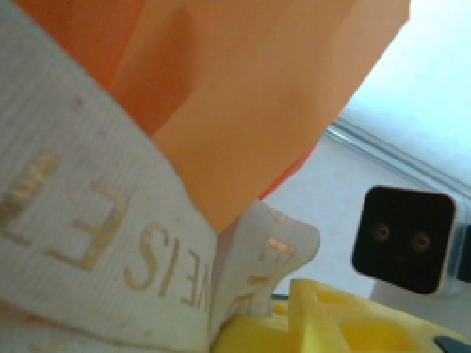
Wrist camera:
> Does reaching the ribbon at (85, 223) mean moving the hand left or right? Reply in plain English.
In the photo, the ribbon at (85, 223) is found to the left of the gripper.
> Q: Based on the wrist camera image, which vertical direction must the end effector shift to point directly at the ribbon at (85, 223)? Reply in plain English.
In the camera picture, the vertical way to aim at the ribbon at (85, 223) is up.
